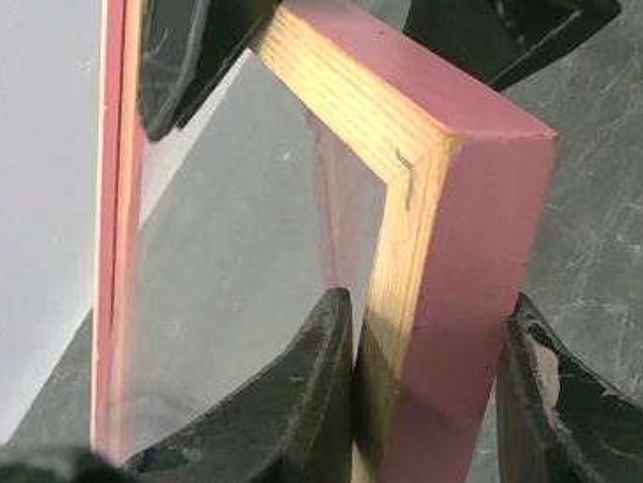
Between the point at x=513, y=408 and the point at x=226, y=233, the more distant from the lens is the point at x=226, y=233.
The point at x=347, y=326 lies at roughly one hundred twenty-five millimetres from the camera.
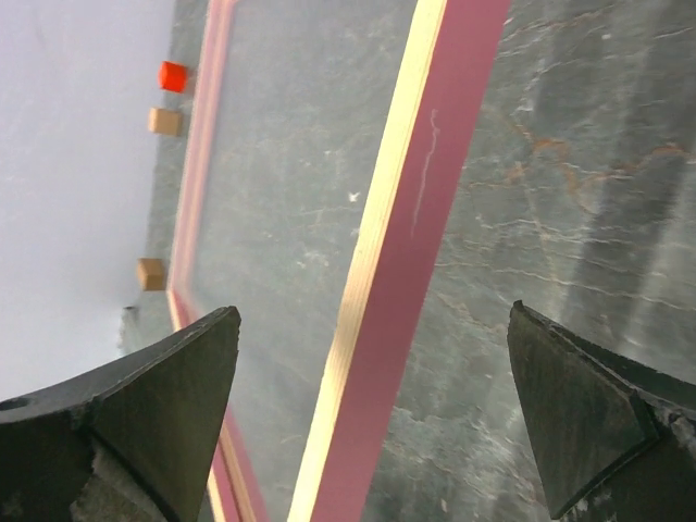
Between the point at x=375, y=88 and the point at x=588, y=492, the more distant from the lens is the point at x=375, y=88.
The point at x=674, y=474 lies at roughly sixty-two millimetres from the camera.
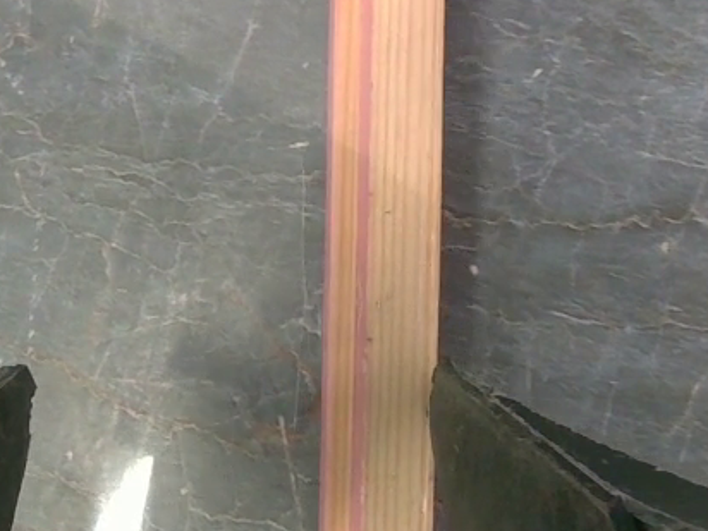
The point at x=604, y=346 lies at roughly one hundred seventy-one millimetres from the camera.
